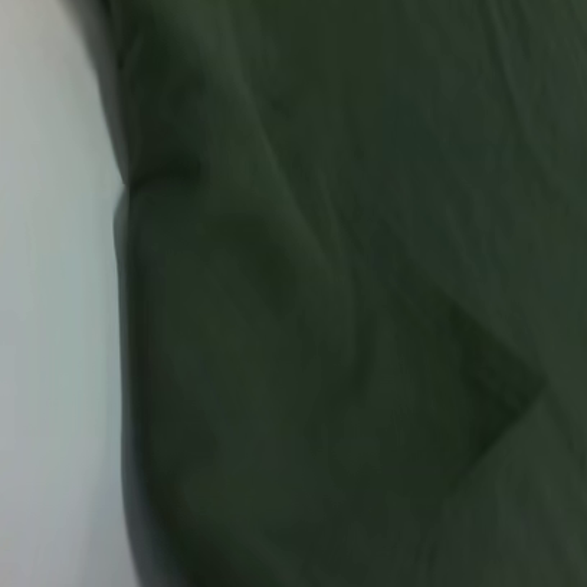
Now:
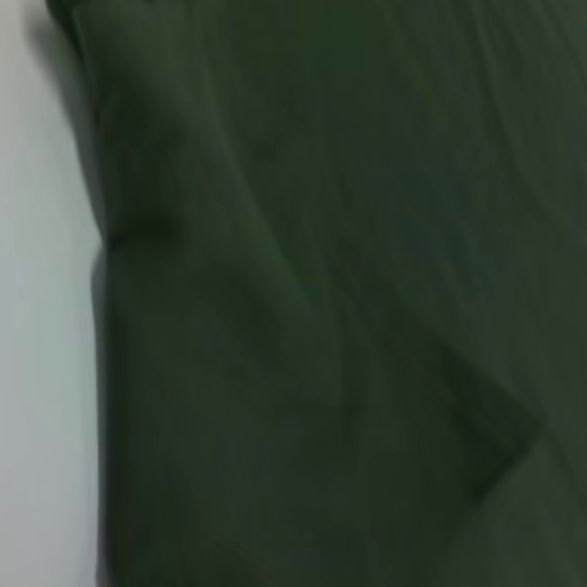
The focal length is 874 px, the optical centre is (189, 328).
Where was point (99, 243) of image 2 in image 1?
[121, 186]
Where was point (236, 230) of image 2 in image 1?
[255, 178]
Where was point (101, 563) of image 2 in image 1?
[122, 491]
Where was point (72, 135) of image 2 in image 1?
[96, 80]
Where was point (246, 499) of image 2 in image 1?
[261, 439]
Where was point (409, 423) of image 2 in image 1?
[416, 377]
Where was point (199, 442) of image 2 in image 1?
[216, 381]
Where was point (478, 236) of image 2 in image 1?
[485, 202]
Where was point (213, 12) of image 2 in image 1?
out of view
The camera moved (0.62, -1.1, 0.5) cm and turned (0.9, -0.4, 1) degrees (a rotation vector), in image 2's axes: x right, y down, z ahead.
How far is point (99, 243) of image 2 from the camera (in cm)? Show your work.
Same point in image 1: (121, 186)
Lens distortion: small
Without the rotation = (121, 186) rotated by (-0.9, 0.4, -1) degrees = (125, 201)
Parallax in y = 201 - 243 = -42 px
Pixels from centre = 201 - 328 = -127 px
Depth = (focal length * move down - pixels from centre * move ahead) / parallax = (874 * (-1.1) - (-127) * 0.5) / (-42) = (-961.4 - (-63.5)) / (-42) = -897.9 / (-42) = 21.4 cm
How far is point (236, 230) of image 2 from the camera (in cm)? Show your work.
Same point in image 1: (255, 178)
Lens distortion: small
Without the rotation = (255, 178) rotated by (-0.9, 0.4, -1) degrees = (258, 191)
Parallax in y = 191 - 230 = -39 px
Pixels from centre = 191 - 328 = -137 px
Depth = (focal length * move down - pixels from centre * move ahead) / parallax = (874 * (-1.1) - (-137) * 0.5) / (-39) = (-961.4 - (-68.5)) / (-39) = -892.9 / (-39) = 22.9 cm
